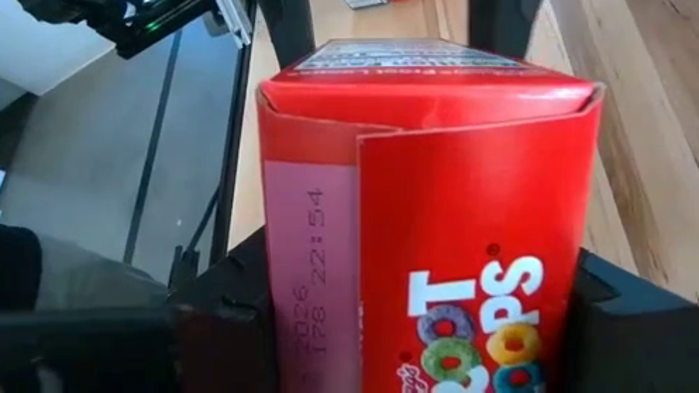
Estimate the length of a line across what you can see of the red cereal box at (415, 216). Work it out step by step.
Real span ≈ 4.0 cm
Opposite edges: (267, 216), (584, 216)
Span in the image = 584 - 267 = 317 px
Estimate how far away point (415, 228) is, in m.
0.05
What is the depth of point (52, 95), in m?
3.14
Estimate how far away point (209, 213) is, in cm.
44.2
